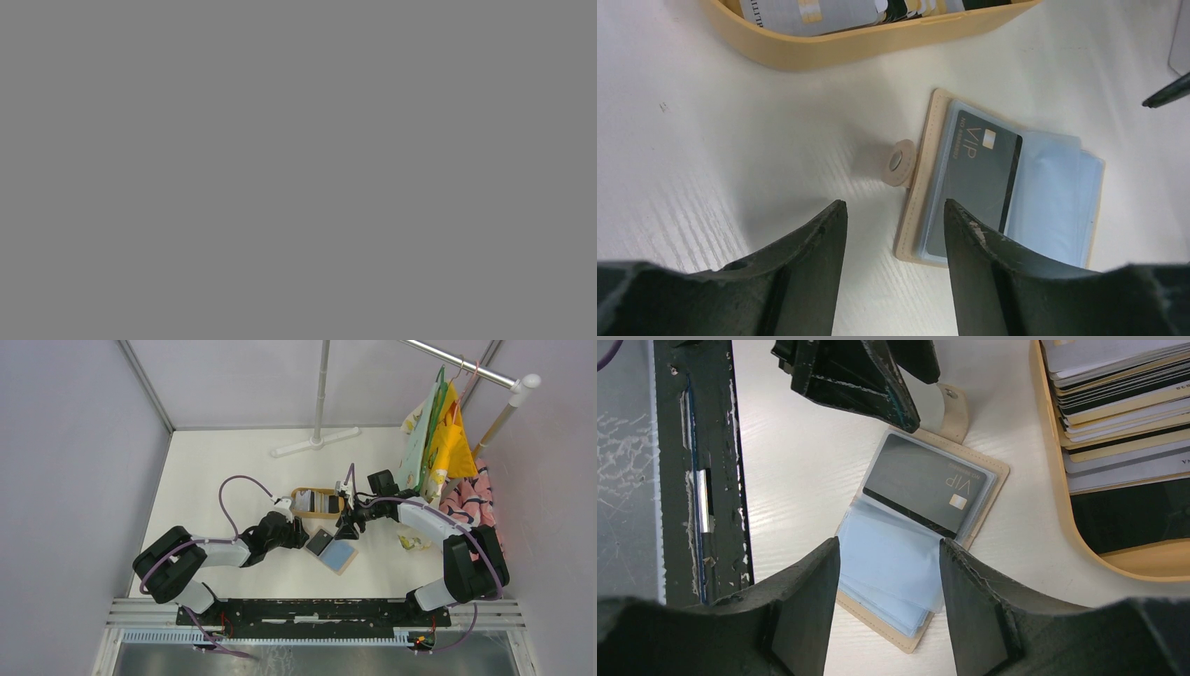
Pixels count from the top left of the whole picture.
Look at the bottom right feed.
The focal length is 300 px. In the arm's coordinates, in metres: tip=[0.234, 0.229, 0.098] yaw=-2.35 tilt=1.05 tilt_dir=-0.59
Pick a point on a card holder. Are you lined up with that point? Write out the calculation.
Card holder: at (891, 557)
Where the gripper would land if lowered vertically: (925, 544)
Error right in the image ≈ -0.027 m
Error up in the image ≈ -0.010 m
Image right, in the arm's axes = (cos(yaw), sin(yaw)) = (cos(-2.35), sin(-2.35)) = (-0.703, -0.711)
Image up, in the arm's axes = (-sin(yaw), cos(yaw)) = (0.711, -0.703)
Move = error right * image right + error up * image up = -0.027 * (-0.703, -0.711) + (-0.010) * (0.711, -0.703) = (0.012, 0.026) m
Goal = tip + move = (0.234, 0.229) + (0.012, 0.026) = (0.246, 0.255) m
Length of the move = sqrt(0.012^2 + 0.026^2) = 0.029 m
Lined up (within 0.02 m)? 0.029 >= 0.02, so no
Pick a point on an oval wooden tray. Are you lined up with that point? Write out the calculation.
Oval wooden tray: at (1086, 550)
Where the gripper would land if lowered vertically: (925, 544)
Error right in the image ≈ 0.097 m
Error up in the image ≈ -0.004 m
Image right, in the arm's axes = (cos(yaw), sin(yaw)) = (cos(-2.35), sin(-2.35)) = (-0.703, -0.711)
Image up, in the arm's axes = (-sin(yaw), cos(yaw)) = (0.711, -0.703)
Move = error right * image right + error up * image up = 0.097 * (-0.703, -0.711) + (-0.004) * (0.711, -0.703) = (-0.071, -0.066) m
Goal = tip + move = (0.234, 0.229) + (-0.071, -0.066) = (0.163, 0.163) m
Length of the move = sqrt((-0.071)^2 + (-0.066)^2) = 0.097 m
Lined up (within 0.02 m)? 0.097 >= 0.02, so no
